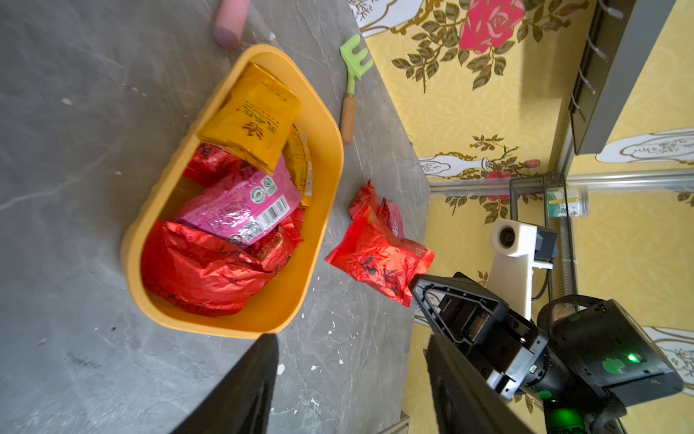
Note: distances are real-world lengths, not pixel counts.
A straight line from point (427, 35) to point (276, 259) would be 52.5 cm long.
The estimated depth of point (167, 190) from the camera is 15.8 cm.
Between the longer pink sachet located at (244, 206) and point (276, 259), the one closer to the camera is the longer pink sachet located at (244, 206).
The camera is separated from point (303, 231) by 30.2 cm.
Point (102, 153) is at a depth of 17.9 cm.
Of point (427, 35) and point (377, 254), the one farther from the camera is point (427, 35).
